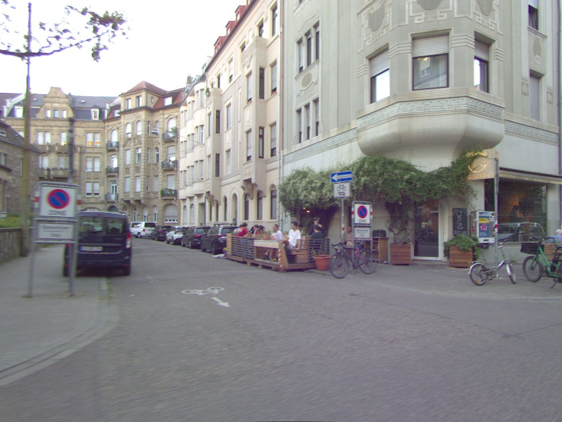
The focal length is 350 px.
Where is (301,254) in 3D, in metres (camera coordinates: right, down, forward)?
(0.68, 1.39, 11.55)

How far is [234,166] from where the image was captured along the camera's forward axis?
87.5 ft

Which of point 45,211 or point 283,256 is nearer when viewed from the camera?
point 45,211

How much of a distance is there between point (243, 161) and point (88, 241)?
1431 centimetres

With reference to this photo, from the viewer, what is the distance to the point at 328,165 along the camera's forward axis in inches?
604

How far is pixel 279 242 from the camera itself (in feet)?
36.2

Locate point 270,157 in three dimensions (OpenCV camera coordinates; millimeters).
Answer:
(-651, -3156, 21154)

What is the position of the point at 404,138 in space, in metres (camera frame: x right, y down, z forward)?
(4.03, -2.28, 11.15)

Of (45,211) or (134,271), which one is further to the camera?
(134,271)

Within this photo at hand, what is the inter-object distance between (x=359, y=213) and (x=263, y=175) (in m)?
12.1

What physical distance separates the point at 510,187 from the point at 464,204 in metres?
10.3

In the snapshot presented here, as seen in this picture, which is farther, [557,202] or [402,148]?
[557,202]

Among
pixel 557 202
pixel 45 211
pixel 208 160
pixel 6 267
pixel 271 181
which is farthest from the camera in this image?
pixel 208 160

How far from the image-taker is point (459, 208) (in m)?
11.5

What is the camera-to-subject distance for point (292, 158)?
18726 mm

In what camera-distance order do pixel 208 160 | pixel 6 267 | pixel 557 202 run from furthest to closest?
pixel 208 160, pixel 557 202, pixel 6 267

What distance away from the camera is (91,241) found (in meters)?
9.53

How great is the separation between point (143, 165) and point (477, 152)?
144ft

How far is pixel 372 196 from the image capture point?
12.9 metres

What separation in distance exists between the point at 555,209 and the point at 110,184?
53742mm

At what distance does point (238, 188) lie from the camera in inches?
1022

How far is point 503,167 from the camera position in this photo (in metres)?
12.2

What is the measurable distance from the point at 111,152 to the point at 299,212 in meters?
43.7
